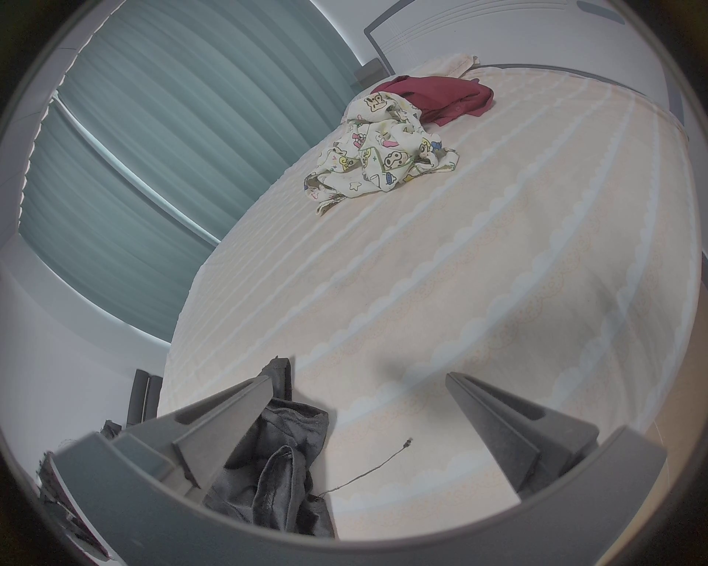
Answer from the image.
- How much distance separates the camera from the spot at pixel column 425, row 270?
- 184 mm.
- How much farther from the viewer is the spot at pixel column 326, row 114 than the spot at pixel column 327, row 162?
- 764 mm.
- How far is the spot at pixel column 392, row 304 from me, looking through this camera?
- 186 mm.
